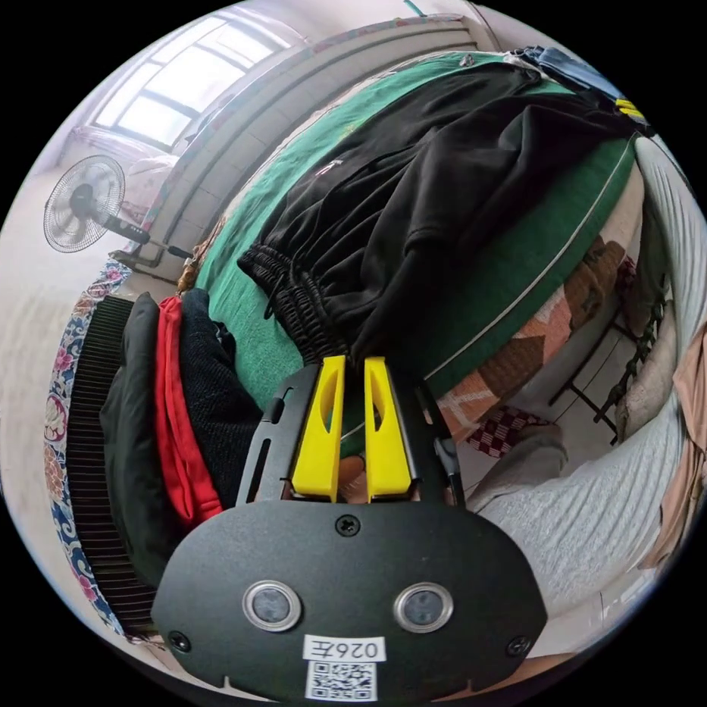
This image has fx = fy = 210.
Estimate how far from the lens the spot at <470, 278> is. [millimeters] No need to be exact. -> 179 mm.
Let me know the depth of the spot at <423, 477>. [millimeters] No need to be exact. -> 62 mm.
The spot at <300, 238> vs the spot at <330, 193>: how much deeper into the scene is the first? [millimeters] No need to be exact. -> 38 mm.
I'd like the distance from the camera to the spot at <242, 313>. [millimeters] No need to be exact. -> 408 mm.
